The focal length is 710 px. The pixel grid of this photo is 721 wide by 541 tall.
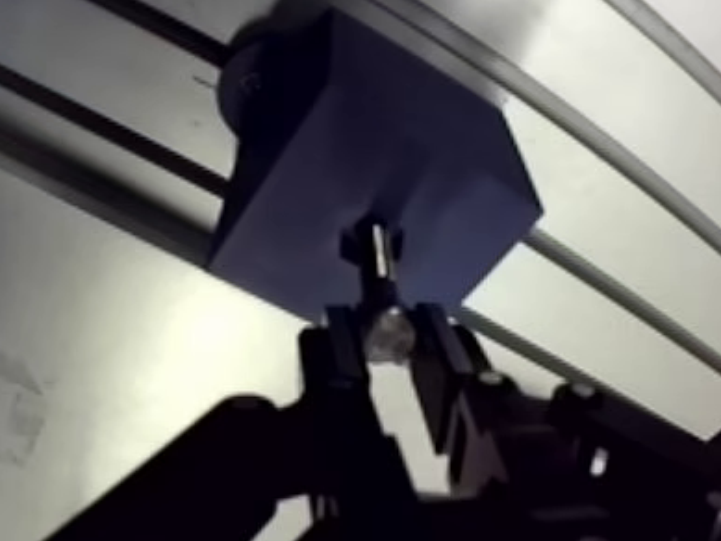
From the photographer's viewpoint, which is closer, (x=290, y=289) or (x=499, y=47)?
(x=290, y=289)

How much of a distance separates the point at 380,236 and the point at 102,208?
5.22 inches

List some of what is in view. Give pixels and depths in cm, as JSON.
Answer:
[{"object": "bolt", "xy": [379, 293], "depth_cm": 18.1}, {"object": "blue block", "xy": [384, 130], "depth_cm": 18.7}]

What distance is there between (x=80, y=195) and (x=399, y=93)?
143 mm

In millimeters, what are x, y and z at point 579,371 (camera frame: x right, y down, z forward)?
(111, 50, 346)

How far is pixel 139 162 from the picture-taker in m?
0.273

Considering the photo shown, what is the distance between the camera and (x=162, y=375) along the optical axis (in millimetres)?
329

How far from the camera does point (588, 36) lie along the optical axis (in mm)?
240

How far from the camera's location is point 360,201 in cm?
20.0

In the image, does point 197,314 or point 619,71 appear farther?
point 197,314

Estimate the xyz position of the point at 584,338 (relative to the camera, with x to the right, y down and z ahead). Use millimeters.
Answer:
(108, 32, 330)

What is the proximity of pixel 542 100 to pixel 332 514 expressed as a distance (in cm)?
20.6

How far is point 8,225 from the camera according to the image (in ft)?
0.896

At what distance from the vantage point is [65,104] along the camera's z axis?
10.24 inches

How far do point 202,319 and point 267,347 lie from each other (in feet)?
0.105

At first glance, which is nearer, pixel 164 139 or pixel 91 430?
pixel 164 139

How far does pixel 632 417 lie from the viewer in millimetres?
130

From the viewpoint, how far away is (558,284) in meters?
0.310
